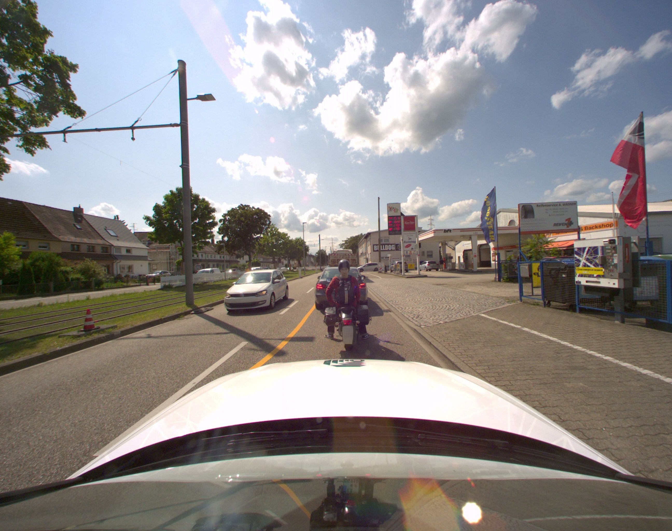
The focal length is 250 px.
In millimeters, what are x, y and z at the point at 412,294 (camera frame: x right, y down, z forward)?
(3246, 1374, 11343)

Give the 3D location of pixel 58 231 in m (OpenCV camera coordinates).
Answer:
(-34.82, -3.90, 31.07)

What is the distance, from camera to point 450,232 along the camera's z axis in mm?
28312

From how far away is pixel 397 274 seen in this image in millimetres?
28344

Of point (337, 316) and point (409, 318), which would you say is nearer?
point (337, 316)

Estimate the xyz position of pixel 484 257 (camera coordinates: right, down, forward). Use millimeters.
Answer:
(23954, -1035, 41967)

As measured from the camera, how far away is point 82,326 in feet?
24.1

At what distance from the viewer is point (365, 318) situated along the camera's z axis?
14.4 ft

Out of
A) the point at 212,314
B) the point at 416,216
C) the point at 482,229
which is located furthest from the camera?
the point at 416,216

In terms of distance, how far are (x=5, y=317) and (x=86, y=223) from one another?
1450 inches

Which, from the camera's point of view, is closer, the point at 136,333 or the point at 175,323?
the point at 136,333

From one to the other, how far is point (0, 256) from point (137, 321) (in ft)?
88.1

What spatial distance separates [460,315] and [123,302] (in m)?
16.1

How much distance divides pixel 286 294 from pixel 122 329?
5.96 m

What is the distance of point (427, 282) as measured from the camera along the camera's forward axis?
1681 cm

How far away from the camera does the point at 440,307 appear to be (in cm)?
803

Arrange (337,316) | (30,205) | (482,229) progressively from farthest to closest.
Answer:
1. (30,205)
2. (482,229)
3. (337,316)

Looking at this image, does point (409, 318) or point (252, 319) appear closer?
point (409, 318)

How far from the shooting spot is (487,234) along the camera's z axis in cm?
1707

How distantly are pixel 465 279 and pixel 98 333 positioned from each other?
64.3 ft

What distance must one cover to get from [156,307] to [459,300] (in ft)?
41.4

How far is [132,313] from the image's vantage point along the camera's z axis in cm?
940

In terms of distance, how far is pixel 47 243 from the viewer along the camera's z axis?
28.6 metres
